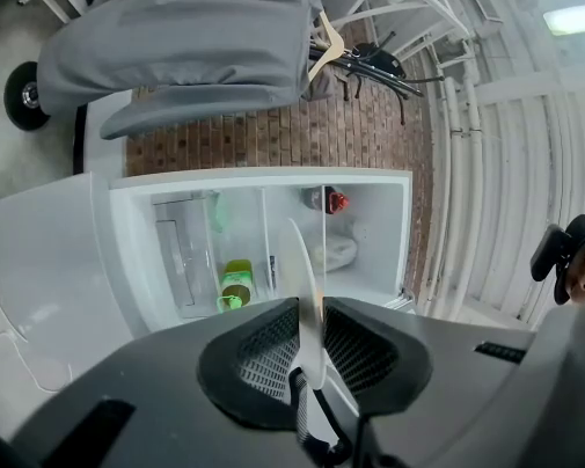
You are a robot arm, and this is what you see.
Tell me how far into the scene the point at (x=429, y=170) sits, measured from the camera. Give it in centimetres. 120 cm
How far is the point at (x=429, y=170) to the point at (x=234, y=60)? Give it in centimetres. 162 cm
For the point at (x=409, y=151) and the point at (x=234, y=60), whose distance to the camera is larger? the point at (x=409, y=151)
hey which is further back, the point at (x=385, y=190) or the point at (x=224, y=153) the point at (x=224, y=153)
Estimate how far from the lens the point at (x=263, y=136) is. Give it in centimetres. 84 cm
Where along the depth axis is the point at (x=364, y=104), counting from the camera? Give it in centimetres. 91 cm
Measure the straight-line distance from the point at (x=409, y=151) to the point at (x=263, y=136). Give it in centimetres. 111 cm
